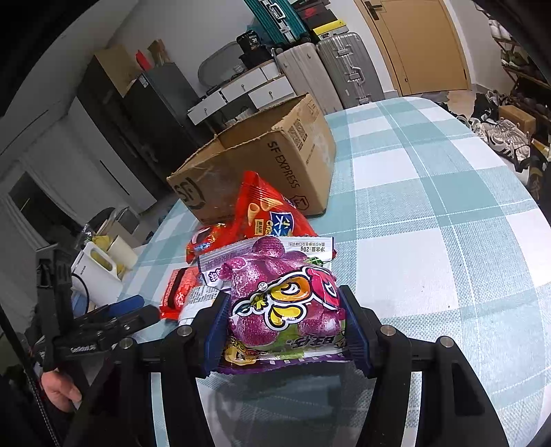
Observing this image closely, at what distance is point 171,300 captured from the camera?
0.222 m

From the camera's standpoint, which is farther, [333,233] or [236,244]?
[333,233]

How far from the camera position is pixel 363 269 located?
0.174 meters

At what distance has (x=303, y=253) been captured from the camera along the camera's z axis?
132 mm

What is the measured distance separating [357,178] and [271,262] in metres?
0.197

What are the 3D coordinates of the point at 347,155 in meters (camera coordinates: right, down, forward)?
(0.099, -0.132, 0.311)

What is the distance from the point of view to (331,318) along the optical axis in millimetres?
94

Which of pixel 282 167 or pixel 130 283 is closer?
pixel 282 167

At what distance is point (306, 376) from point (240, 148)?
213 millimetres

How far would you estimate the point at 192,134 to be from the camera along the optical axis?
6.349 ft

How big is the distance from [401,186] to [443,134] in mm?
158

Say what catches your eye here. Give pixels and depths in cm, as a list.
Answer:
- cardboard box (261, 162): 20.3 cm
- checked tablecloth (447, 206): 16.5 cm
- red chip bag (265, 210): 18.7 cm
- purple candy bag (280, 303): 9.9 cm

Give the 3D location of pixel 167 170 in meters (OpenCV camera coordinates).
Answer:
(-1.579, -0.901, 2.415)

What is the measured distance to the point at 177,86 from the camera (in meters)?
1.697

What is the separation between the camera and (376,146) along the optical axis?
0.958ft

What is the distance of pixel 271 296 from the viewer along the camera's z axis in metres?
0.102

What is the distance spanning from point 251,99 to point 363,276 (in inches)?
77.99

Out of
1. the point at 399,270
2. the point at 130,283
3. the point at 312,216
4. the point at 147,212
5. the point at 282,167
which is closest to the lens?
the point at 399,270
